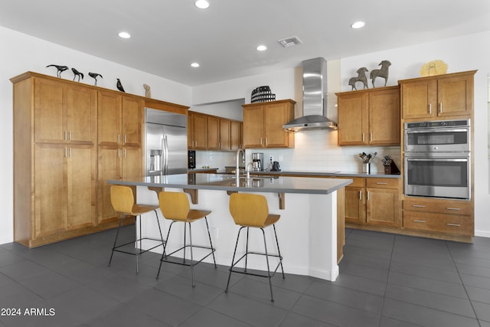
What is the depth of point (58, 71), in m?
3.945
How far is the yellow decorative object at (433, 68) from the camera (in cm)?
398.9
